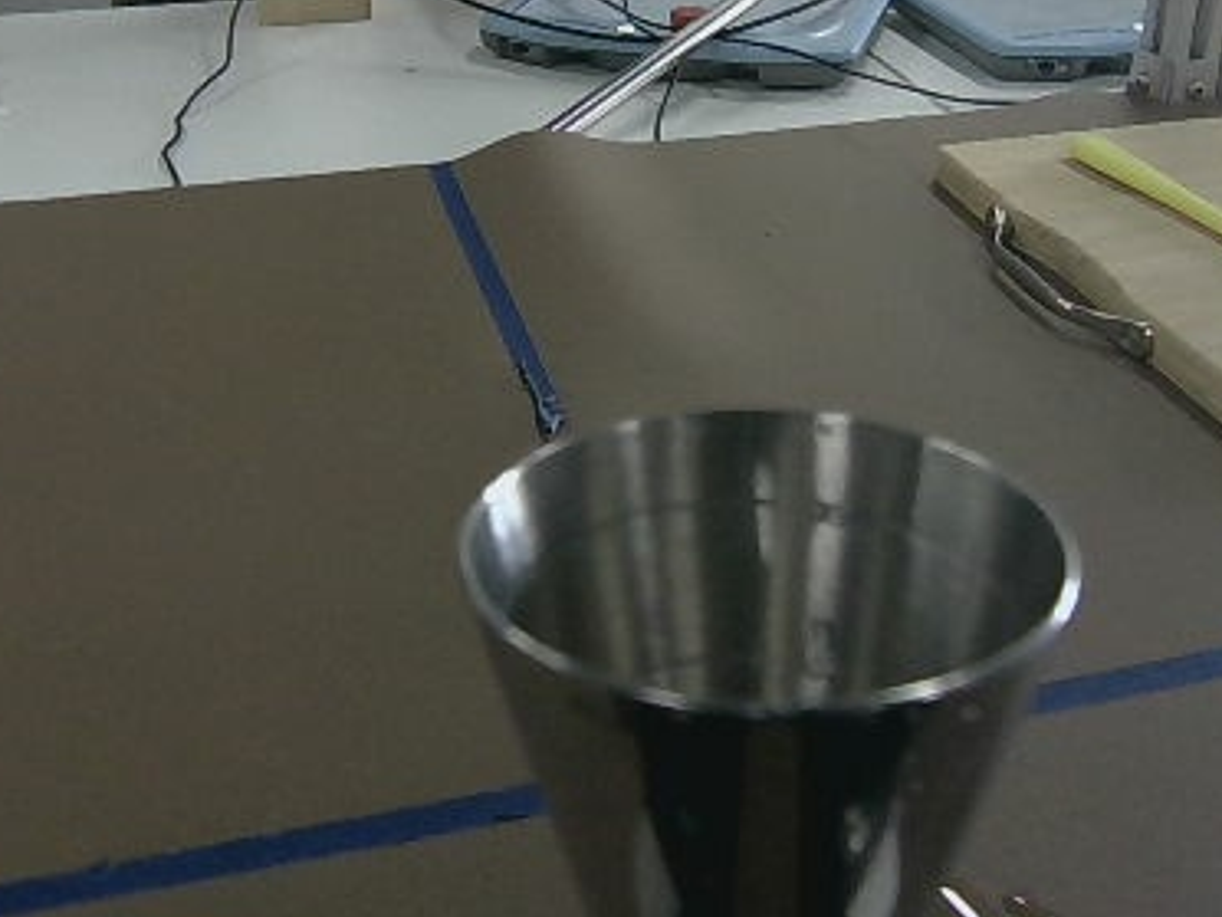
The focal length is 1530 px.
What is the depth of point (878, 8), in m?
1.212
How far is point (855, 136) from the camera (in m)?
0.742
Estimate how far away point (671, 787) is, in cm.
17.5
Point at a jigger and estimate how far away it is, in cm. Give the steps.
Location: (688, 711)
Opposite edges: (514, 718), (1016, 718)
Span in pixels = 1016 - 514 = 502 px
True span ~ 6.0 cm
Distance = focal length * true span / span in pixels = 1530 * 6.0 / 502 = 18.3 cm
